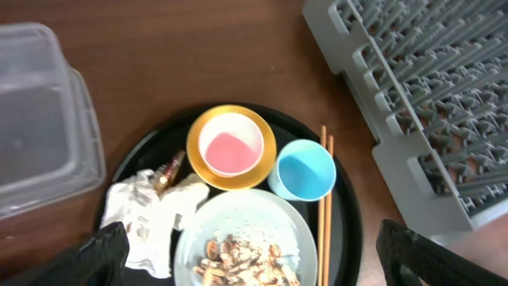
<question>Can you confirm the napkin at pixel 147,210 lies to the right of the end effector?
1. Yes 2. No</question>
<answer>2</answer>
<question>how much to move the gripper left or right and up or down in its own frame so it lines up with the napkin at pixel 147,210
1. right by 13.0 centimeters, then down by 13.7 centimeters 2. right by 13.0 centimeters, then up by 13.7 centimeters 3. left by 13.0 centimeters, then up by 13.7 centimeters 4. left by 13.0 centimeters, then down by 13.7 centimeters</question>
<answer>4</answer>
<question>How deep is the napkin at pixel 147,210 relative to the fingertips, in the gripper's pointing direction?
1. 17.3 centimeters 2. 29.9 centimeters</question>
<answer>1</answer>
